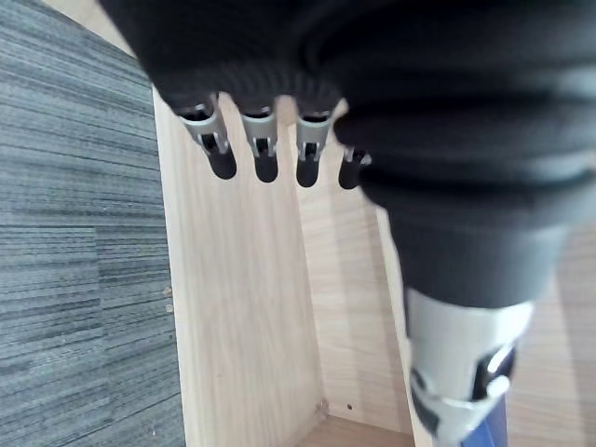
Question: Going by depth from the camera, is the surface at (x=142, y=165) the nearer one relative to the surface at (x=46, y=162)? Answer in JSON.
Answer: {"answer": false}

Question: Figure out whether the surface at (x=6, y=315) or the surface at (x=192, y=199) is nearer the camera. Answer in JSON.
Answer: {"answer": "surface at (x=6, y=315)"}

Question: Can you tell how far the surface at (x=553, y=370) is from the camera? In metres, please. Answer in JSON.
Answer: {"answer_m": 0.444}

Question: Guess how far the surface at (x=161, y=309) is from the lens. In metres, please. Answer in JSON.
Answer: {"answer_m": 0.520}

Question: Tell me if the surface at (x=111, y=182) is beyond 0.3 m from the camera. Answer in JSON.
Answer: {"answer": true}

